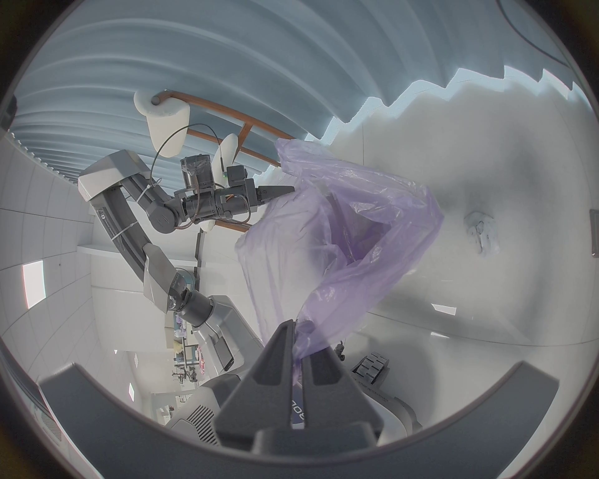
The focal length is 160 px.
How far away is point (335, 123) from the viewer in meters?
0.68

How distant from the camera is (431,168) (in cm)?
36.7

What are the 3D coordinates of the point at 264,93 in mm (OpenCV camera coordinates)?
(-138, -570, 487)

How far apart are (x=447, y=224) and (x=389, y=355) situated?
0.41m

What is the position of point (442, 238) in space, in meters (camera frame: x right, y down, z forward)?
(0.371, -0.006, 0.336)

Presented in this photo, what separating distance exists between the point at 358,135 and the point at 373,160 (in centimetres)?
16.5

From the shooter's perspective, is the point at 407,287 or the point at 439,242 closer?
the point at 439,242

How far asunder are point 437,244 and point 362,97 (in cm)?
62.4

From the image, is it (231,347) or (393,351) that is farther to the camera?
(393,351)

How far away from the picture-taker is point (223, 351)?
28.5 cm

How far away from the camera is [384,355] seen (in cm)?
39.8

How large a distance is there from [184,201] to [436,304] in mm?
626

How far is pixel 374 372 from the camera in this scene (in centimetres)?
31.8

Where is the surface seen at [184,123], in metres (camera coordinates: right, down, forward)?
(-0.483, -0.489, 0.492)

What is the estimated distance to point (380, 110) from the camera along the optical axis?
507 mm

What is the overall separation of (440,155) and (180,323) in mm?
3614

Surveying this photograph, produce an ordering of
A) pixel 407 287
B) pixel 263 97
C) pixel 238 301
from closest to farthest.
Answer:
pixel 407 287, pixel 263 97, pixel 238 301

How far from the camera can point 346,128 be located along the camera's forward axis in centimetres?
63.8

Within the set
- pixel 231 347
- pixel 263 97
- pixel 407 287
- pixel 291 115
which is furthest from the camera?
pixel 291 115

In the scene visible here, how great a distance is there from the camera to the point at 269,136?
77.0 cm

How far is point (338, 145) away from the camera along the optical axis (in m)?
0.66

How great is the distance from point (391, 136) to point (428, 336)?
25.26 inches

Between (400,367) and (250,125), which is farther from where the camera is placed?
(250,125)
